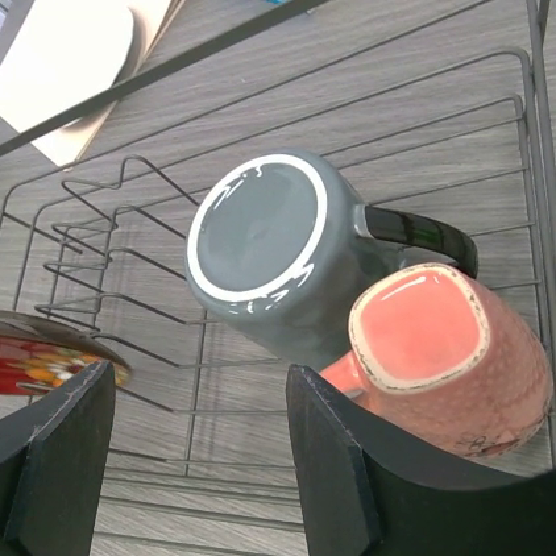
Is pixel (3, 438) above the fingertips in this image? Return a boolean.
False.
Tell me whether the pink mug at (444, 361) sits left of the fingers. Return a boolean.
false
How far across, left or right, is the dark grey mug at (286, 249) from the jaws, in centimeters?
Something like 3.5 cm to the right.
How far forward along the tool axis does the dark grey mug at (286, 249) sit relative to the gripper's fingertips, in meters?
Close to 0.077 m.
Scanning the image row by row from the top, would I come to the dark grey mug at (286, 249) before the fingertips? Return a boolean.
True.
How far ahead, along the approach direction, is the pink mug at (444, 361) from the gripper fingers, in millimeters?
That'd be 11 mm.
